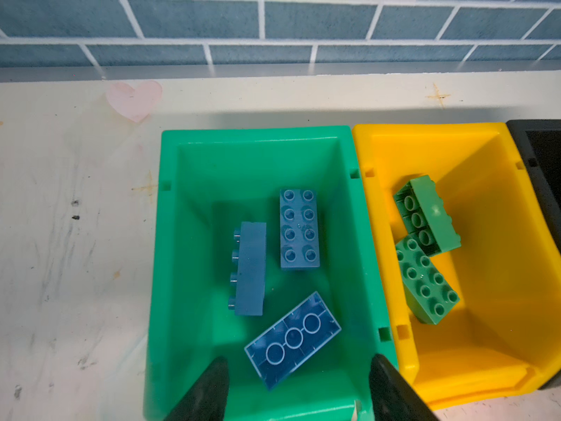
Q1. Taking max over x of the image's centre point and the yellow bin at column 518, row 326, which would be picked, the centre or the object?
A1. The object

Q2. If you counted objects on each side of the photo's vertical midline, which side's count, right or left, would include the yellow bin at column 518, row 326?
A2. Right

